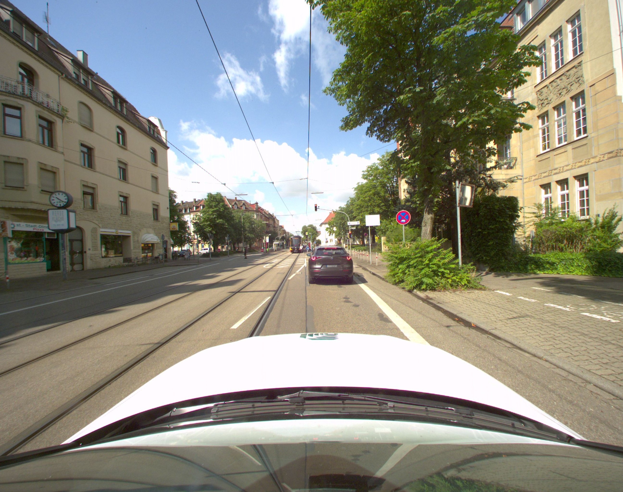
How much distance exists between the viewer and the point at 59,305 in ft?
24.5

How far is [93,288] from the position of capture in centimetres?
1186

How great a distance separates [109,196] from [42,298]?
16590 mm

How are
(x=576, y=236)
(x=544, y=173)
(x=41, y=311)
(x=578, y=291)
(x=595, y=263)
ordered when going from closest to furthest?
(x=578, y=291)
(x=41, y=311)
(x=595, y=263)
(x=576, y=236)
(x=544, y=173)

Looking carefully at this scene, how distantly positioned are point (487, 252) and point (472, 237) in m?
0.85

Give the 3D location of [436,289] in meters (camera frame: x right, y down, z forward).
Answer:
(3.75, 1.38, 7.23)

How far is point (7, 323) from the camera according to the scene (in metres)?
5.55

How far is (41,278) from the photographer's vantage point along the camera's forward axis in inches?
576

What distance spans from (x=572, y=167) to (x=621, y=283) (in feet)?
28.5

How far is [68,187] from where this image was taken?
18.1 meters

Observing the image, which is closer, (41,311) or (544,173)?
(41,311)

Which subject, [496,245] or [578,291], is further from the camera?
[496,245]

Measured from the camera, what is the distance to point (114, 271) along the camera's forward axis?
734 inches

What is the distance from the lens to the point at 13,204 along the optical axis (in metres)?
14.1

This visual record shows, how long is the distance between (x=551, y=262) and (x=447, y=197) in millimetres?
4864

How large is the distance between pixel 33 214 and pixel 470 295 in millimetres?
24177

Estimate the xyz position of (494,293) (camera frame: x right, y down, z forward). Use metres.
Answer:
(4.84, 1.32, 6.33)

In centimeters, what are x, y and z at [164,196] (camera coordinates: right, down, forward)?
(-1985, -619, 3058)

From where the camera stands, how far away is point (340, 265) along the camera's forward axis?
348 inches

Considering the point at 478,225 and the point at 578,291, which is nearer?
the point at 578,291

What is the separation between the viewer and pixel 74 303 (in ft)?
24.9

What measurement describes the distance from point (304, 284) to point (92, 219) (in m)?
21.9

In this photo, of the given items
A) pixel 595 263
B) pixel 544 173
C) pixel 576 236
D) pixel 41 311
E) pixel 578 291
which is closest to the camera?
pixel 578 291
